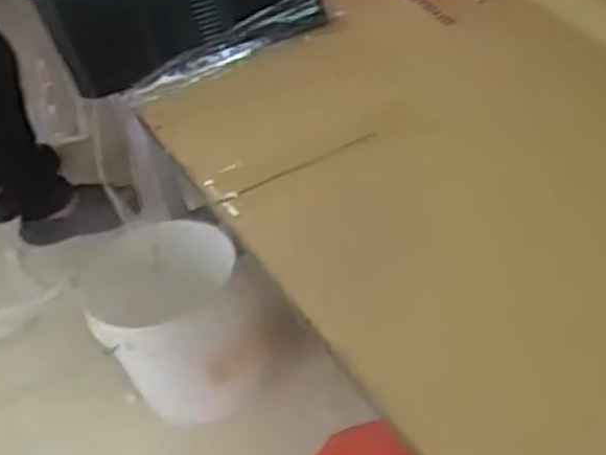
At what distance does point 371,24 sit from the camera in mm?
1152

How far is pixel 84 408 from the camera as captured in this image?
1838 millimetres

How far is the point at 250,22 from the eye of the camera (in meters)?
1.145

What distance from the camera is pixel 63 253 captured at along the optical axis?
7.029 feet

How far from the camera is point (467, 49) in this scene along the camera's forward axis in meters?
1.085

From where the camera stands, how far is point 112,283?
74.00 inches

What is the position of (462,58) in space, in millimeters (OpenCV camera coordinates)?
(218, -232, 1075)

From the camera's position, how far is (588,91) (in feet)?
3.103

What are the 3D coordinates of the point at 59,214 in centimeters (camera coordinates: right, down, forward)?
(-55.3, -3.1, 214.3)

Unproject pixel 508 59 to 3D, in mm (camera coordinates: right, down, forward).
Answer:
(276, -228, 1049)

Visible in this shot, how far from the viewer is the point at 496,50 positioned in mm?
1068

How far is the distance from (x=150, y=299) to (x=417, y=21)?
95.2 cm

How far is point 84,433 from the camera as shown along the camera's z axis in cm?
182.4
